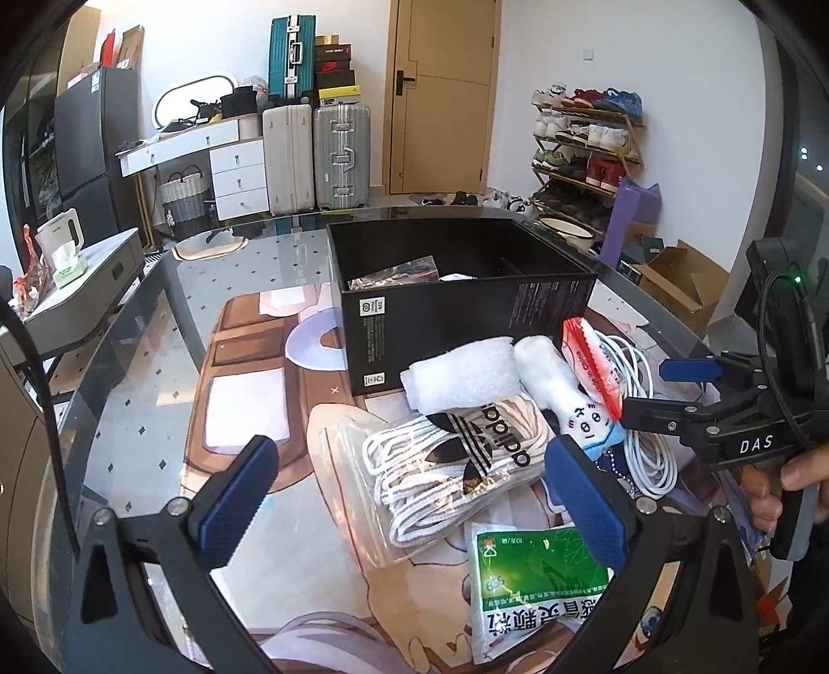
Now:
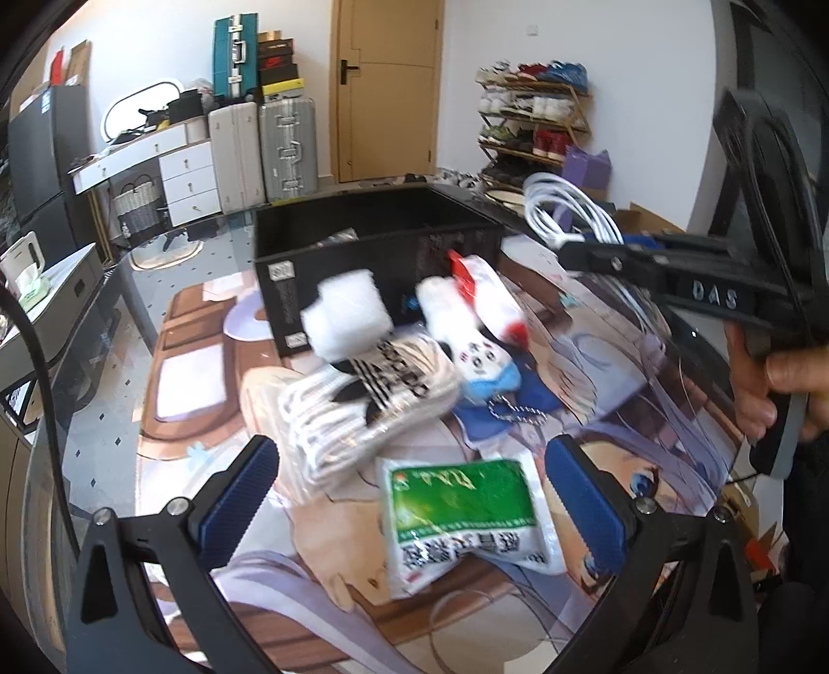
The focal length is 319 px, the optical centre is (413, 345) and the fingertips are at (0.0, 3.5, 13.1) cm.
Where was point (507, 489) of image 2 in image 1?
[587, 556]
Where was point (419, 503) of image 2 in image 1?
[506, 571]
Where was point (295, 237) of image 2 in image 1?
[371, 261]
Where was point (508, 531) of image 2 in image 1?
[588, 598]
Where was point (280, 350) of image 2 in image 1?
[353, 387]
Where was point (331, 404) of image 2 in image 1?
[425, 463]
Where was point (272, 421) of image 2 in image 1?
[356, 472]
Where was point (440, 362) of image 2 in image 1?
[540, 426]
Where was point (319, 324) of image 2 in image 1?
[433, 382]
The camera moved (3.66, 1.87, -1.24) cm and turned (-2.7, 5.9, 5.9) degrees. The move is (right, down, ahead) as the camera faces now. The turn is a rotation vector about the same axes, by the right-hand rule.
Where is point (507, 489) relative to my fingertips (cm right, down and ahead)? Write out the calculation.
Same point in image 1: (587, 556)
Lens distortion: too large to triangulate
Estimated depth ≈ 13.4 cm
Right of the camera ≈ 4.4 cm
Down from the camera ≈ 6.8 cm
From the fingertips = (right, down, depth) − fingertips = (4.4, 6.8, 13.4) − (0.0, 3.5, 13.1) = (4.4, 3.3, 0.3) cm
Is that point where the fingertips would close? no
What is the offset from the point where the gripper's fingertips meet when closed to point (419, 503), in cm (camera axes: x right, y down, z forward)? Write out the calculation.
Same point in image 1: (506, 571)
Lens distortion: too large to triangulate
Estimated depth ≈ 12.9 cm
Right of the camera ≈ 0.3 cm
Down from the camera ≈ 7.0 cm
From the fingertips = (right, down, depth) − fingertips = (0.3, 7.0, 12.9) − (0.0, 3.5, 13.1) = (0.3, 3.5, -0.2) cm
Is that point where the fingertips would close? no
